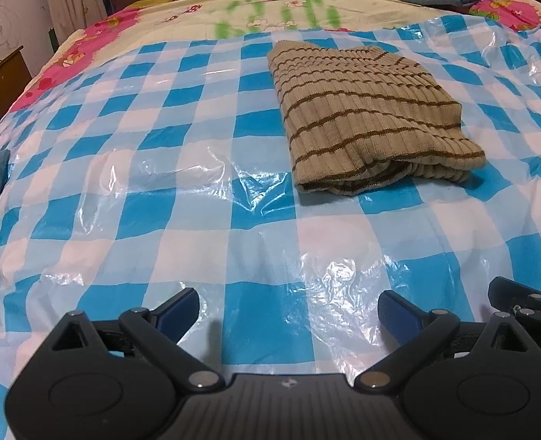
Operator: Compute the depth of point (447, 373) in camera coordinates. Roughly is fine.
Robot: ~5 centimetres.
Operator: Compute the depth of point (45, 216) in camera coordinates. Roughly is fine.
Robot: ~26 centimetres.
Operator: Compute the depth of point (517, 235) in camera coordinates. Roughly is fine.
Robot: ~18 centimetres.
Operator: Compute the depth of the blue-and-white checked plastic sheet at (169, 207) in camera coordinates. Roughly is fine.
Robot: ~26 centimetres.
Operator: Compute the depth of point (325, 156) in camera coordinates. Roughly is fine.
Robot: ~23 centimetres.
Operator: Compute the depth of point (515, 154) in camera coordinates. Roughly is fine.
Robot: ~25 centimetres.
